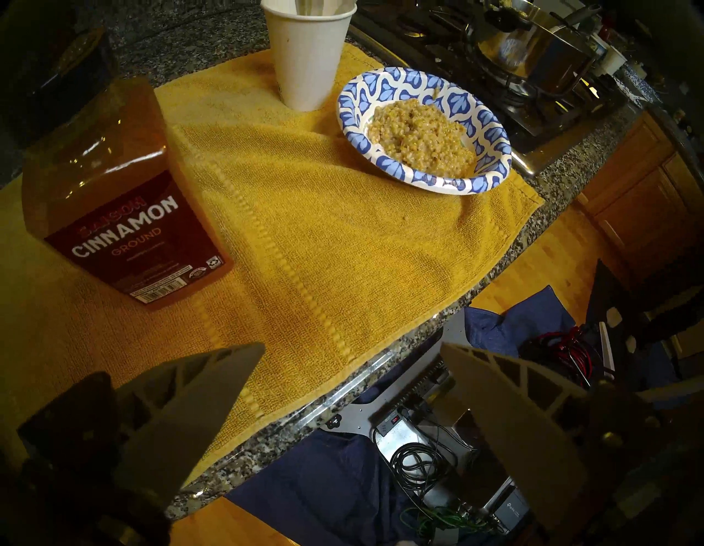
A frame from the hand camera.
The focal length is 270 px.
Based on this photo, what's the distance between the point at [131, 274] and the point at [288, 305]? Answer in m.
0.103 m
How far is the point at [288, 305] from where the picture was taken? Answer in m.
0.201 m
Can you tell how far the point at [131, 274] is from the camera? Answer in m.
0.133 m
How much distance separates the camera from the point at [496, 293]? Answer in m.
1.231 m
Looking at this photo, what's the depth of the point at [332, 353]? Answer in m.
0.193 m
